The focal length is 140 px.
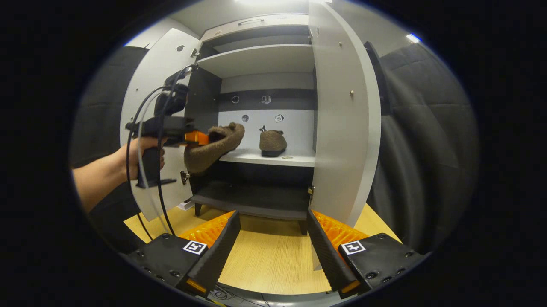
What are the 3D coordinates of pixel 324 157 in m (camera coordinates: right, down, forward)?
(0.102, 0.001, 0.266)

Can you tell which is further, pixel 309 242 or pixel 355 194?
pixel 309 242

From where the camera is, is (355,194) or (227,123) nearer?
(355,194)

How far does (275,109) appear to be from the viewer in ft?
1.932

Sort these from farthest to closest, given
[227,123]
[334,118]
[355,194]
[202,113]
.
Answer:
[227,123] → [202,113] → [334,118] → [355,194]

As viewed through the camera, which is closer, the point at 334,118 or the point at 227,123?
the point at 334,118

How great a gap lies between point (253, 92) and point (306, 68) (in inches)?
11.20

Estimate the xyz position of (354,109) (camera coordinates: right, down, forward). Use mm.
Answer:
(89, -60, 124)

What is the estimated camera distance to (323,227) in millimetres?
104

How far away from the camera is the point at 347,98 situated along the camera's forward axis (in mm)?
140

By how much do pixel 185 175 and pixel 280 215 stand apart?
1.212 ft

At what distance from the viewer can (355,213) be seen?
0.410 feet

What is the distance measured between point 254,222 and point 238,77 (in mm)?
774

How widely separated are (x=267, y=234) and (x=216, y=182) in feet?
1.196

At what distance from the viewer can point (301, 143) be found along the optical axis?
2.000ft

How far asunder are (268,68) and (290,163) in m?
0.502

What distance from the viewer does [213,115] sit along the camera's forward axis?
600mm

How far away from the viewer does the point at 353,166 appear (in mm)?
135

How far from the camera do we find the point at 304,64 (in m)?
0.443

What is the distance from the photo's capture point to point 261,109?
59.9 cm

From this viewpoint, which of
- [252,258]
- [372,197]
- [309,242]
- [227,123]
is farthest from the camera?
[372,197]

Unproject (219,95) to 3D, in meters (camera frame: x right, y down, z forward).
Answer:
(-0.289, -0.363, 0.607)

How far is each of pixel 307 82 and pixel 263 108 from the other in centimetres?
25.1
